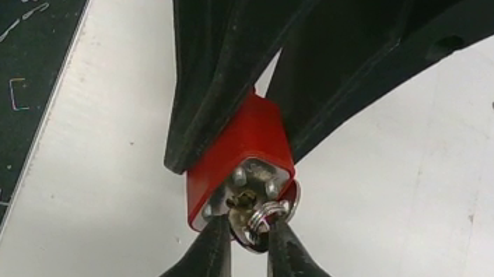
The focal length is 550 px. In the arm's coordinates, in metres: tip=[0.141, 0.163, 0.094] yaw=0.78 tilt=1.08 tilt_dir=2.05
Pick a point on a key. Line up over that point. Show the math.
Key: at (260, 216)
Spot straight below the gripper: (248, 234)
Error right in the picture ≈ 0.000 m
Error up in the picture ≈ 0.004 m
Picture right, in the arm's axes = (cos(yaw), sin(yaw)) = (cos(0.78), sin(0.78)) = (0.711, 0.703)
Picture up, in the arm's axes = (-sin(yaw), cos(yaw)) = (-0.703, 0.711)
Move = error right × picture right + error up × picture up = 0.000 × (0.711, 0.703) + 0.004 × (-0.703, 0.711) = (-0.003, 0.003) m
Target = tip + move = (0.141, 0.163) + (-0.003, 0.003) = (0.138, 0.166) m
Length of the move = √((-0.003)² + 0.003²) = 0.004 m
Lined up before moving (within 0.02 m)? 0.004 < 0.02, so yes
